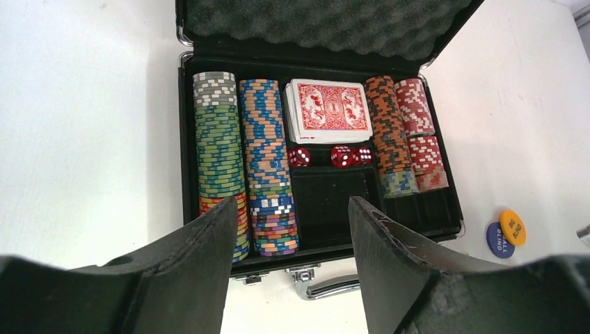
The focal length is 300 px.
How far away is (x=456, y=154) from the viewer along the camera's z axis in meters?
0.414

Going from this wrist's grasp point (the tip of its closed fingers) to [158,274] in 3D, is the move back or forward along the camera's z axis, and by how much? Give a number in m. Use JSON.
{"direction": "back", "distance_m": 0.086}

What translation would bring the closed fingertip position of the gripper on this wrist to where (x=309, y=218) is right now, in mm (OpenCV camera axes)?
(14, 33, 153)

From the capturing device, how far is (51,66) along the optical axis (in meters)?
0.266

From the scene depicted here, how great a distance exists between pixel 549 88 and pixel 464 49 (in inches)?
8.03

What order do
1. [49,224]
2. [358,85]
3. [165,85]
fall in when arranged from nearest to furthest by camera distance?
[49,224]
[165,85]
[358,85]

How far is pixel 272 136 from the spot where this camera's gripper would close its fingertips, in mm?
135

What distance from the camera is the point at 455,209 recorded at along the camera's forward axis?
0.343m

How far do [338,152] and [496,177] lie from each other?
0.273 meters

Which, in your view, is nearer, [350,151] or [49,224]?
[49,224]

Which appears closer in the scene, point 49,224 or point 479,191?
point 49,224

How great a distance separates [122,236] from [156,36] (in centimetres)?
20.3

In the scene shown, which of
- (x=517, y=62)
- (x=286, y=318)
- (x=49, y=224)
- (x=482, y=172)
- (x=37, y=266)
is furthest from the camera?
(x=517, y=62)

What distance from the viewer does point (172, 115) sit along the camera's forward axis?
0.292 metres

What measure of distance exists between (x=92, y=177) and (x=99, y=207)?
26 mm

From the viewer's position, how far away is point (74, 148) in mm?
255

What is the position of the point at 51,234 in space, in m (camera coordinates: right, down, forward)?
(-0.193, 0.053, 0.233)

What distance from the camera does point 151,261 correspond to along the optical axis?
7.3cm

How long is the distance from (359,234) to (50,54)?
31.6cm

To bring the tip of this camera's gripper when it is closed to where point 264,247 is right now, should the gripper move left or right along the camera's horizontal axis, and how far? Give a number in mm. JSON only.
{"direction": "left", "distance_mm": 25}

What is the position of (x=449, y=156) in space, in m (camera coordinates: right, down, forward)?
(0.209, -0.016, 0.408)

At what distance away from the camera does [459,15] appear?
0.326 m

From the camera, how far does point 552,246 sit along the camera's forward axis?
0.431 m

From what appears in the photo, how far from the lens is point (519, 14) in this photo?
0.580 m

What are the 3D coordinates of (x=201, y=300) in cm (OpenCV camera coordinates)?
(-2.9, 4.1, 9.1)

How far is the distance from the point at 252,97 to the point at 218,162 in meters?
0.074
